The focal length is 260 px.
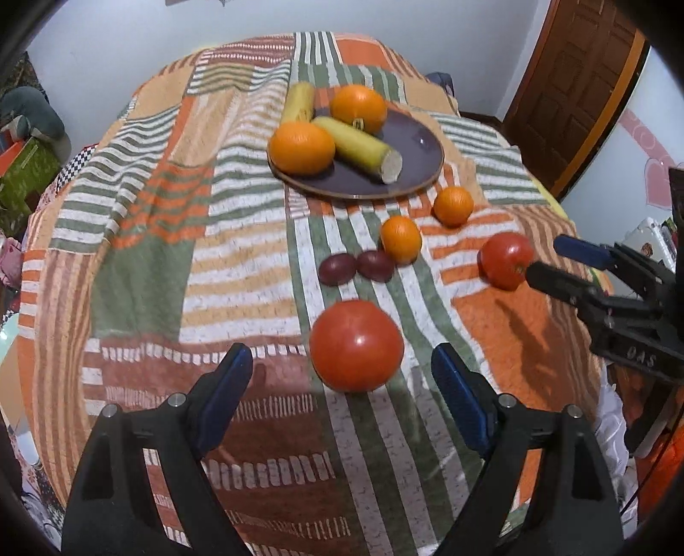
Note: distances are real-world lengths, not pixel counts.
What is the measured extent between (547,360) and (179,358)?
0.26m

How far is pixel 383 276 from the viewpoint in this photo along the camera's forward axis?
0.598ft

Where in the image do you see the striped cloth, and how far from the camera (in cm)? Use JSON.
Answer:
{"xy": [171, 257], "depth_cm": 18.7}

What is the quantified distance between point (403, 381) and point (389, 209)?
0.480 feet

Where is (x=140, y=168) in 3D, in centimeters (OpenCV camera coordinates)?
(-25.4, -13.5, 23.7)

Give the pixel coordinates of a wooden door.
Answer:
(577, 86)

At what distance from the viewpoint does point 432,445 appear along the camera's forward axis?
0.11 metres

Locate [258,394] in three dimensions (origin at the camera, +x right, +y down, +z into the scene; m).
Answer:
(-0.047, 0.067, 0.132)

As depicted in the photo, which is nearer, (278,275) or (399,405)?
(399,405)

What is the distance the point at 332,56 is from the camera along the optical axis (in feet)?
1.36

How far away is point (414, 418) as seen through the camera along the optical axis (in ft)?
0.41

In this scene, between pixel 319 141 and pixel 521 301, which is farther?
pixel 319 141

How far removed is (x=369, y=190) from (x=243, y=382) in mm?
192

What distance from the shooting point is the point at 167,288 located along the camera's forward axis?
167 mm

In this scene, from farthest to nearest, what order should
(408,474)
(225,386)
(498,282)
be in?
(498,282)
(408,474)
(225,386)

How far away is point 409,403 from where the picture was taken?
0.13 m

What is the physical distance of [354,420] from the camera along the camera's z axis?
0.414ft

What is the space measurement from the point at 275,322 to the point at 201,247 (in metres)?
0.10

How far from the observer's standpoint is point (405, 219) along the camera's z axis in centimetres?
18.3

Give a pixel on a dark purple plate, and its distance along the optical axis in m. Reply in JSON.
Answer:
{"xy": [417, 148], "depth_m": 0.267}
